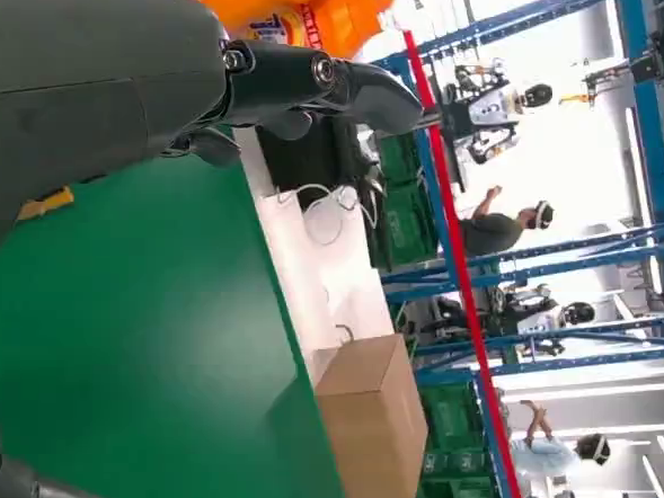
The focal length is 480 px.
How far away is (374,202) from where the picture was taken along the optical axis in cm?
85.8

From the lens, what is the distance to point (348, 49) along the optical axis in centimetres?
49.1

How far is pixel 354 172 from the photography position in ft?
2.635

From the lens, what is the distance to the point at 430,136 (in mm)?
2296

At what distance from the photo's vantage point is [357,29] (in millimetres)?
482
